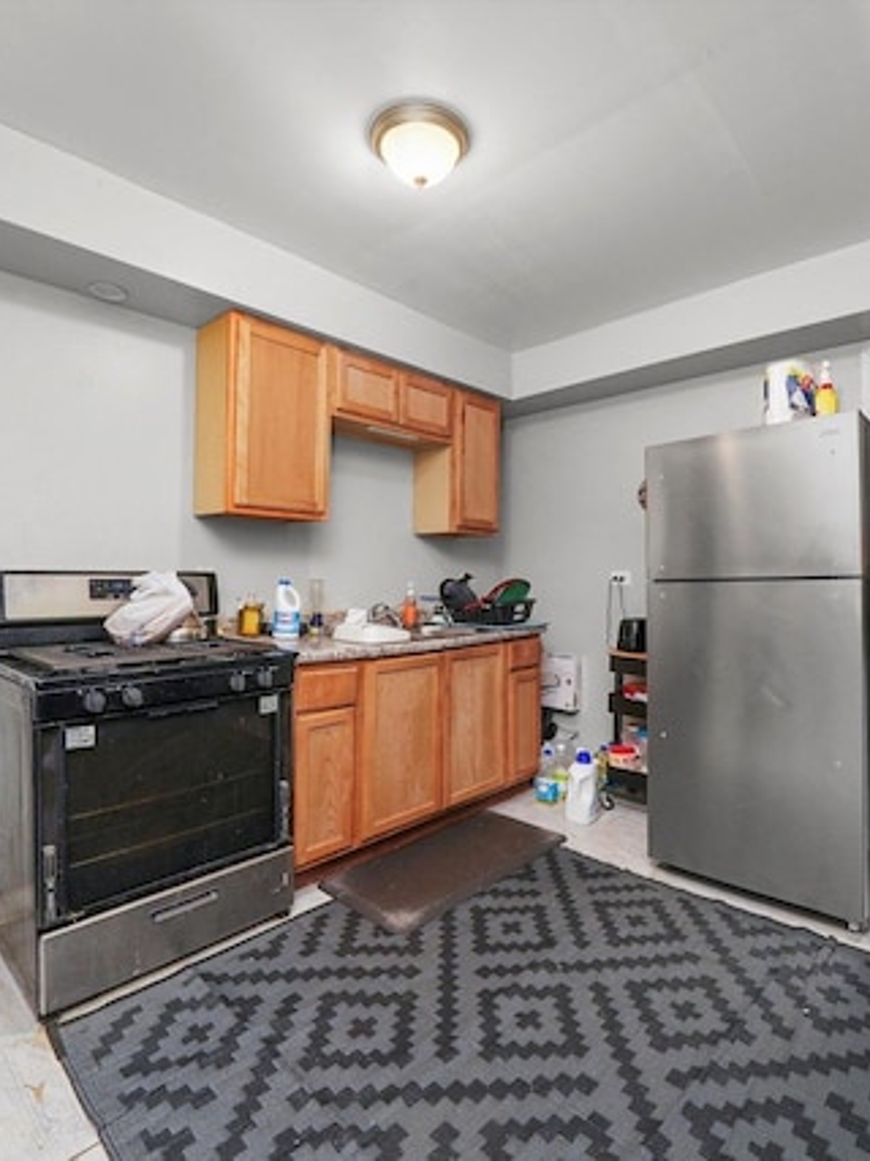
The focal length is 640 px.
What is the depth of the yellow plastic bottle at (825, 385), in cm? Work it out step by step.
Opposite edges: (824, 360), (827, 416)
Actual span ≈ 21.9 cm
Span in pixels = sqrt((827 - 824)^2 + (416 - 360)^2) = 56 px
Distance from the camera = focal length * actual span / span in pixels = 640 * 21.9 / 56 = 250.3 cm
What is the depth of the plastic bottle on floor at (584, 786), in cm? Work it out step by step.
Opposite edges: (582, 747), (581, 825)
Actual span ≈ 39.4 cm
Span in pixels = sqrt((582 - 581)^2 + (825 - 747)^2) = 78 px
Distance from the camera = focal length * actual span / span in pixels = 640 * 39.4 / 78 = 323.3 cm
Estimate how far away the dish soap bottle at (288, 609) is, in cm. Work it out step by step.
Opposite edges: (290, 578), (285, 641)
Actual span ≈ 28.5 cm
Span in pixels = sqrt((290 - 285)^2 + (641 - 578)^2) = 63 px
Distance from the camera = focal length * actual span / span in pixels = 640 * 28.5 / 63 = 289.5 cm
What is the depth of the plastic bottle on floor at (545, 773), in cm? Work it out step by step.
Opposite edges: (545, 741), (550, 805)
Actual span ≈ 35.4 cm
Span in pixels = sqrt((550 - 545)^2 + (805 - 741)^2) = 64 px
Distance from the camera = focal length * actual span / span in pixels = 640 * 35.4 / 64 = 354.0 cm
